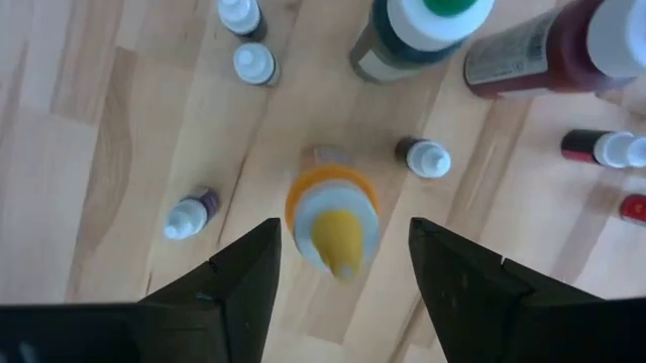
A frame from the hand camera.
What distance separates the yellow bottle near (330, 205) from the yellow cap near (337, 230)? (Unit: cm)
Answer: 1.0 centimetres
